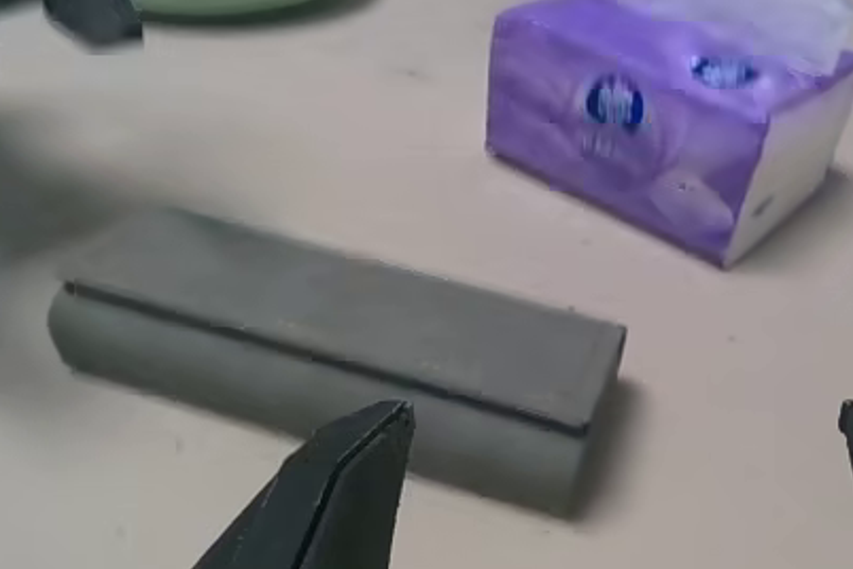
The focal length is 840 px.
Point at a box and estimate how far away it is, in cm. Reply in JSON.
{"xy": [684, 132], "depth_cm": 29.1}
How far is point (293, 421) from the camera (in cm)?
22.6
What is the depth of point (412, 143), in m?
0.36
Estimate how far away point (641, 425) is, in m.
0.25
